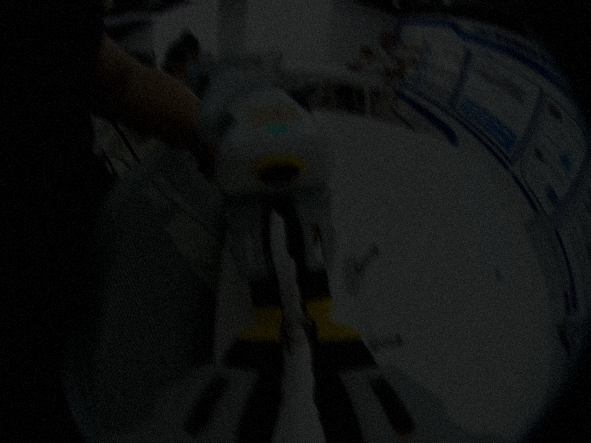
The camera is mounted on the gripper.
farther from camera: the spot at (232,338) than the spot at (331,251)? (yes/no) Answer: Yes
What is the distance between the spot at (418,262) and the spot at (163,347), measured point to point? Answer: 38.5 centimetres
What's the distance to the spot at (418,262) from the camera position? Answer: 28.2 centimetres
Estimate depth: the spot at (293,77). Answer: 184.1 centimetres
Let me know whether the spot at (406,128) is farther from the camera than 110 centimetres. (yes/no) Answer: No
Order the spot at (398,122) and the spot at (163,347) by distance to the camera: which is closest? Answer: The spot at (163,347)
